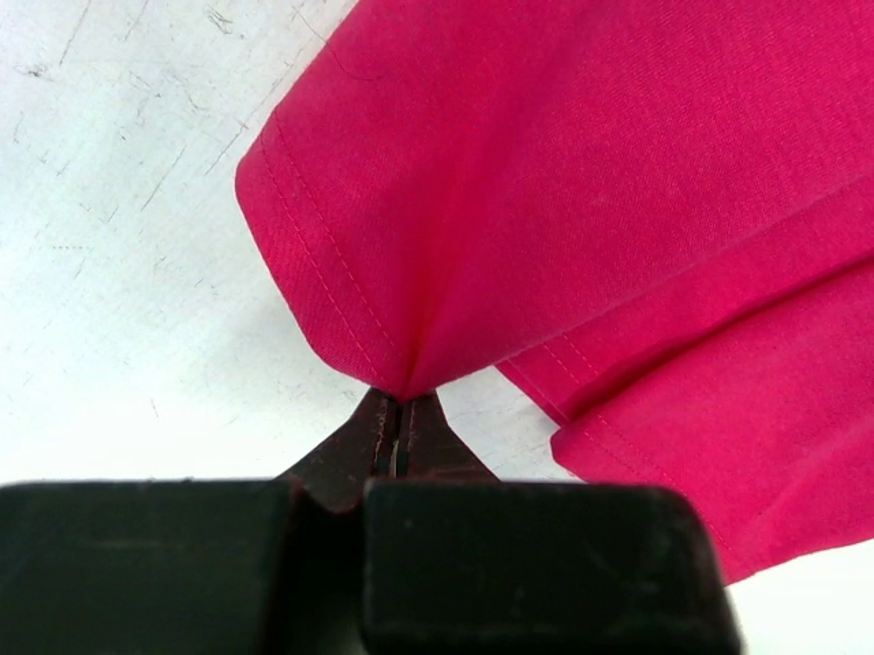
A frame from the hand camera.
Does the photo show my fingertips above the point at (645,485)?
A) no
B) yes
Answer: B
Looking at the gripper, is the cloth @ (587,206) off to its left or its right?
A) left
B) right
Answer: B
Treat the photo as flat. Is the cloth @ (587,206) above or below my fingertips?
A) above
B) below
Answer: A
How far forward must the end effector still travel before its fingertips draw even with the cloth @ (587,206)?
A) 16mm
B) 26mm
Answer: A
